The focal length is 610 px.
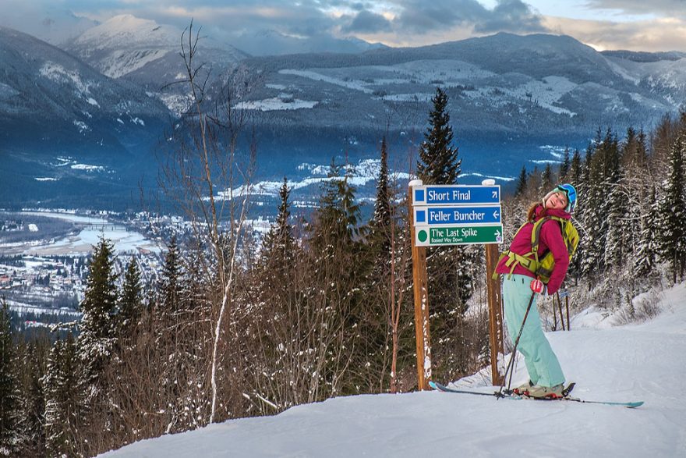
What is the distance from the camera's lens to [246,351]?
51.3ft

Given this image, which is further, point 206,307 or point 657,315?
point 657,315

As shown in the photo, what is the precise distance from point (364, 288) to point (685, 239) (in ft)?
104

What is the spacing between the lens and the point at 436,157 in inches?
1217

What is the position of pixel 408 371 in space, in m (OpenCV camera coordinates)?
(2.21, 4.79, 20.34)

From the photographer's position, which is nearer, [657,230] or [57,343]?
[57,343]

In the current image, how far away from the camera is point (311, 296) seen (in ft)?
53.9

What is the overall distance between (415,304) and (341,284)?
13.5m

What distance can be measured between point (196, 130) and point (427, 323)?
3548 mm

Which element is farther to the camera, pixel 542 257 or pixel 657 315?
pixel 657 315

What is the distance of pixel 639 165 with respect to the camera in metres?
62.8

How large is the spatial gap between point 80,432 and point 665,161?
5740 centimetres

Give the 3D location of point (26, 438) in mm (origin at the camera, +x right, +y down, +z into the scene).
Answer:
(-19799, 13053, 37875)

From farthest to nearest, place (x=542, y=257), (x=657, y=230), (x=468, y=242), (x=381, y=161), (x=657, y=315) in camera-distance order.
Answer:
(x=657, y=230), (x=381, y=161), (x=657, y=315), (x=468, y=242), (x=542, y=257)

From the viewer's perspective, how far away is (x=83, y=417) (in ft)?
89.5

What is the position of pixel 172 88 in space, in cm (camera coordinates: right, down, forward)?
(-195, -160, 693)

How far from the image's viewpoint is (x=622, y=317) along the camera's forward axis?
1995cm

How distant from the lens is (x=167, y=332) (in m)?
17.5

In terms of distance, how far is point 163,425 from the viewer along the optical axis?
13062mm

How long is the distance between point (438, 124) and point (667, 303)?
16573 millimetres

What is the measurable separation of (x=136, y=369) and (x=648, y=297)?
23.2 m

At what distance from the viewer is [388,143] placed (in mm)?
10977

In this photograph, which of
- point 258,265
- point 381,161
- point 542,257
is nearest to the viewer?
point 542,257
